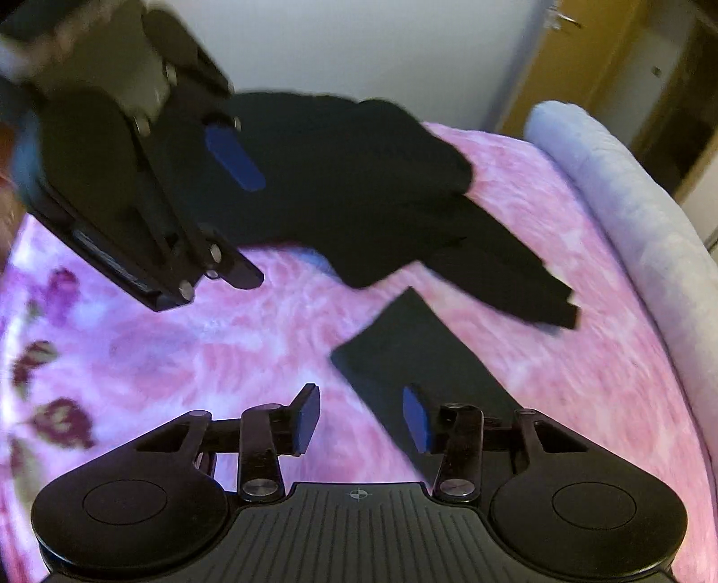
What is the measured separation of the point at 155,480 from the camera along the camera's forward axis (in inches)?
1.90

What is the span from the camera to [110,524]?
0.035 meters

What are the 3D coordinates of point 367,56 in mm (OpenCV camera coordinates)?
(54, -895, 941)

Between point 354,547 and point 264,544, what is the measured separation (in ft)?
0.043

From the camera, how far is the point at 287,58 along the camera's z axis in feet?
2.833

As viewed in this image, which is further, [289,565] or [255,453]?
[255,453]

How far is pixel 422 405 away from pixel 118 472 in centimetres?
8.9

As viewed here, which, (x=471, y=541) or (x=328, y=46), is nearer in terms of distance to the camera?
(x=471, y=541)

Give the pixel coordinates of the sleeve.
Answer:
(413, 354)

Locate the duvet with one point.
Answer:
[628, 210]

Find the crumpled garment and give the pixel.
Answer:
(359,179)

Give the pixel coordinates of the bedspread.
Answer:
(202, 358)

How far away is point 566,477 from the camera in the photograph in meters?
0.048

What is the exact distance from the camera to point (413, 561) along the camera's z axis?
3.6 centimetres

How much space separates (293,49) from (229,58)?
0.212m

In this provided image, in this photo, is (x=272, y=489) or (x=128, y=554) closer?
(x=128, y=554)

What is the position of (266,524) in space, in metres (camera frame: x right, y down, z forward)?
(-0.013, 0.033, 0.043)

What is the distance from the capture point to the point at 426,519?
44mm

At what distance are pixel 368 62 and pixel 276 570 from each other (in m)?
1.307

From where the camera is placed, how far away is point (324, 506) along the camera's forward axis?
0.049m

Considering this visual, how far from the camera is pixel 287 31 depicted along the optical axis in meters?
0.774
